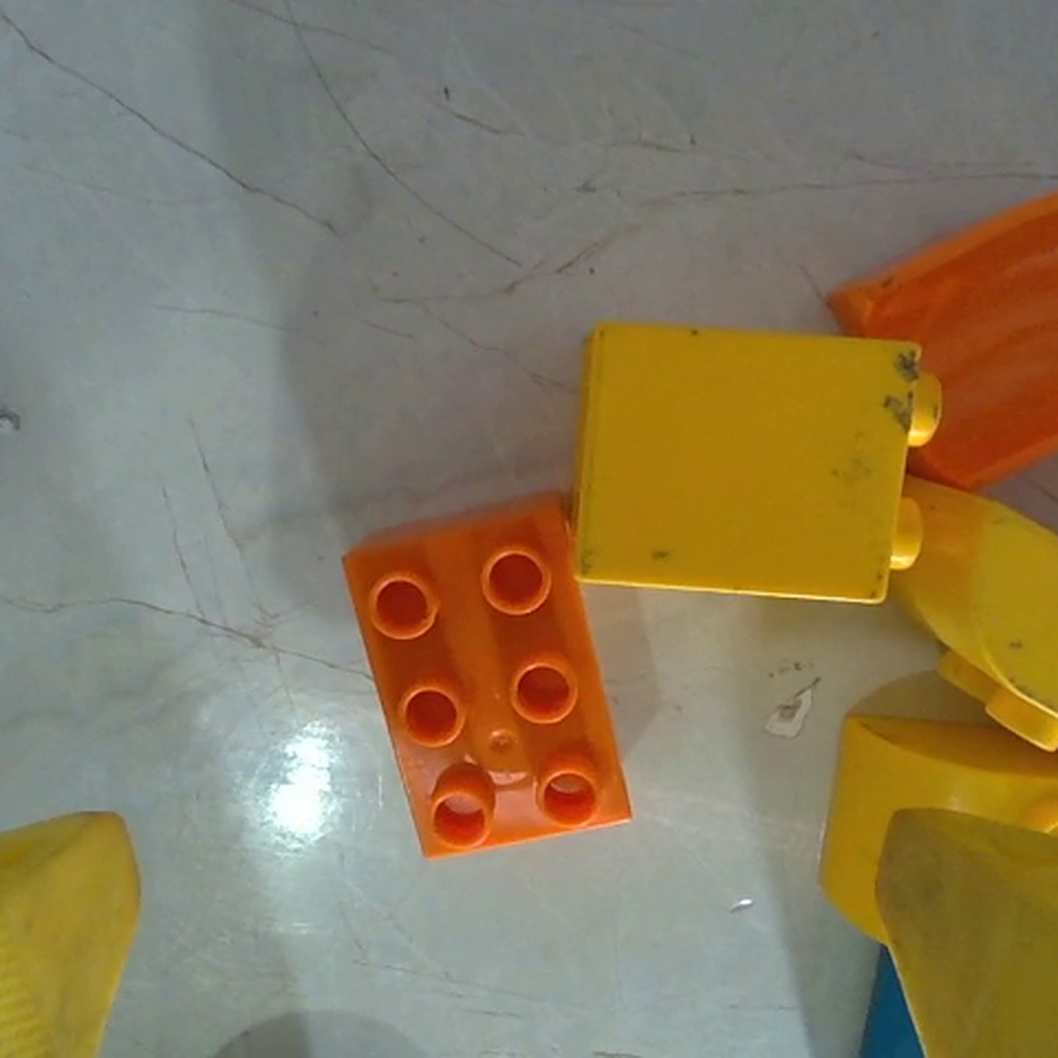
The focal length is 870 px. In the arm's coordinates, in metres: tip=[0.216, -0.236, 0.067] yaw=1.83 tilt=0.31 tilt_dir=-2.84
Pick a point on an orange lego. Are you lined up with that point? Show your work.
Orange lego: at (468, 600)
Going straight down, the gripper lands at: (504, 744)
Error right in the image ≈ -0.005 m
Error up in the image ≈ 0.022 m
Image right, in the arm's axes = (cos(yaw), sin(yaw)) = (cos(1.83), sin(1.83)) = (-0.256, 0.967)
Image up, in the arm's axes = (-sin(yaw), cos(yaw)) = (-0.967, -0.256)
Move = error right * image right + error up * image up = -0.005 * (-0.256, 0.967) + 0.022 * (-0.967, -0.256) = (-0.020, -0.010) m
Target = tip + move = (0.216, -0.236) + (-0.020, -0.010) = (0.196, -0.246) m
Distance to move = sqrt((-0.020)^2 + (-0.010)^2) = 0.022 m
Lined up (within 0.02 m)? 0.022 >= 0.02, so no
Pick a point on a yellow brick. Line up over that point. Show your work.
Yellow brick: at (741, 457)
Going straight down, the gripper lands at: (504, 744)
Error right in the image ≈ 0.029 m
Error up in the image ≈ 0.042 m
Image right, in the arm's axes = (cos(yaw), sin(yaw)) = (cos(1.83), sin(1.83)) = (-0.256, 0.967)
Image up, in the arm's axes = (-sin(yaw), cos(yaw)) = (-0.967, -0.256)
Move = error right * image right + error up * image up = 0.029 * (-0.256, 0.967) + 0.042 * (-0.967, -0.256) = (-0.048, 0.017) m
Target = tip + move = (0.216, -0.236) + (-0.048, 0.017) = (0.168, -0.219) m
Distance to move = sqrt((-0.048)^2 + 0.017^2) = 0.051 m
Lined up before moving (within 0.02 m)? 0.051 >= 0.02, so no
